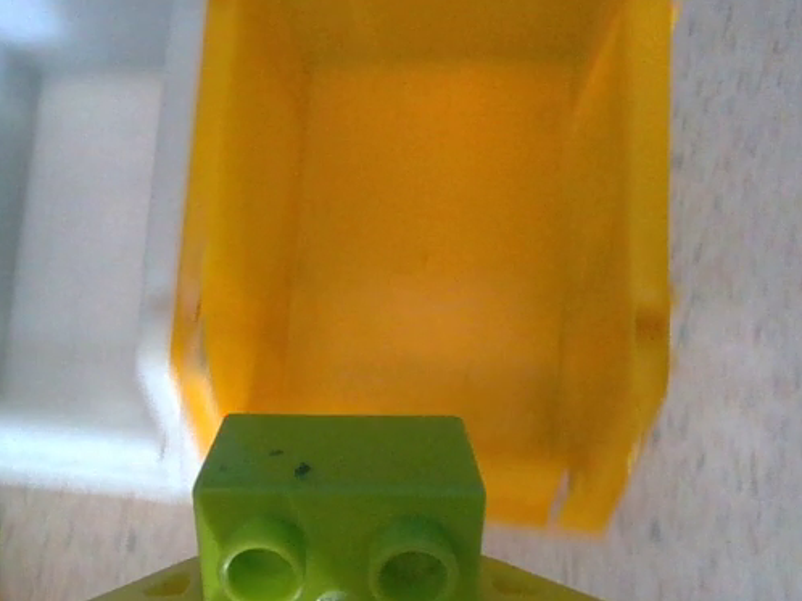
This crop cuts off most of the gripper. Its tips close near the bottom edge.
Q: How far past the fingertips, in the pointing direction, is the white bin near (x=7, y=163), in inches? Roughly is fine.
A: Something like 8 in.
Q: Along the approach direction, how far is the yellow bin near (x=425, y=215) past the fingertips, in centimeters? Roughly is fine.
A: I'd say 16 cm.
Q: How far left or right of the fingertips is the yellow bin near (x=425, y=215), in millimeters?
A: Looks like 32 mm to the right.
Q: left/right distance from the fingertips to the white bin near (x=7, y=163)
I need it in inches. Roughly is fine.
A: My estimate is 5 in to the left.
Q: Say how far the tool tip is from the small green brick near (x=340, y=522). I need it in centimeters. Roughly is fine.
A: It measures 3 cm.
